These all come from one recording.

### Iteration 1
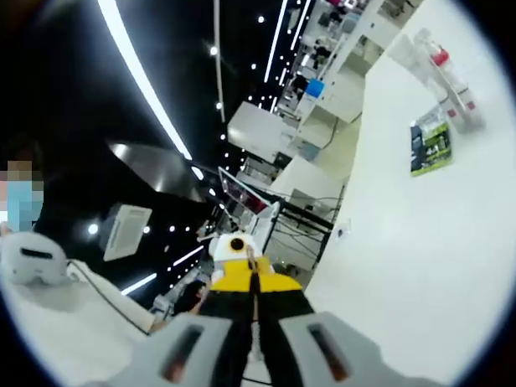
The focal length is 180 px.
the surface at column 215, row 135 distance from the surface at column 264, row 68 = 2.82 m

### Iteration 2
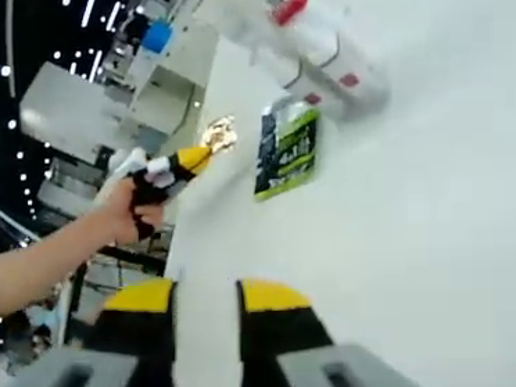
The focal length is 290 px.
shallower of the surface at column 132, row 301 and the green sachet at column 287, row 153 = the surface at column 132, row 301
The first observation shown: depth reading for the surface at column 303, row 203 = 2.13 m

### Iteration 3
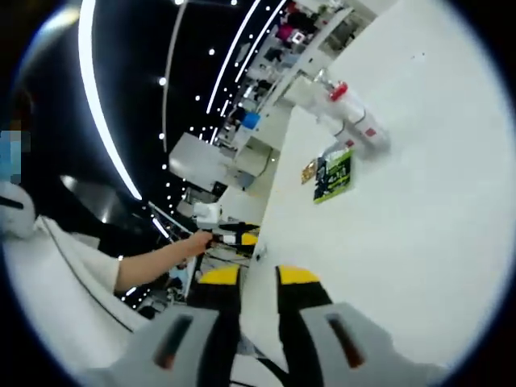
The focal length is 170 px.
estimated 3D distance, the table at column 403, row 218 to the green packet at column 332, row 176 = 0.20 m
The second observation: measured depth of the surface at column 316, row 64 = 0.22 m
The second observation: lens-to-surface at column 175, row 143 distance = 3.56 m
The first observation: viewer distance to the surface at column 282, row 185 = 2.03 m
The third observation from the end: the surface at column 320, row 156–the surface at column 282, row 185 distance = 2.14 m
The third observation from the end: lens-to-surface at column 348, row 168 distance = 2.10 m
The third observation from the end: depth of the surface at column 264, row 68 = 4.58 m
